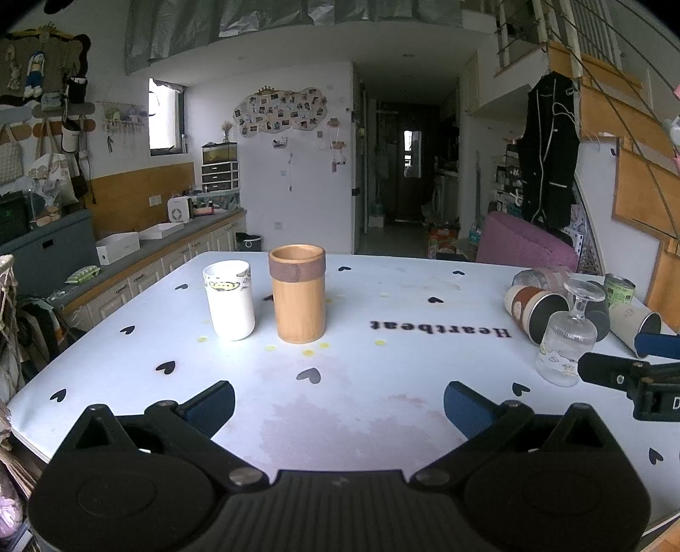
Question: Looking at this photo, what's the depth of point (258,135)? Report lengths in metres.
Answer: Roughly 2.666 m

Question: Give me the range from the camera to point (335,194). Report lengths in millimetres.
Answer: Roughly 2847 mm

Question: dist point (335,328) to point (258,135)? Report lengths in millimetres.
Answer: Roughly 2901 mm

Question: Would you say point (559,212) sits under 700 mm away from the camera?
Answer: No

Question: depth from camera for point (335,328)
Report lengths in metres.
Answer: Roughly 0.462 m

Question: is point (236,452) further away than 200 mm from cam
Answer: Yes

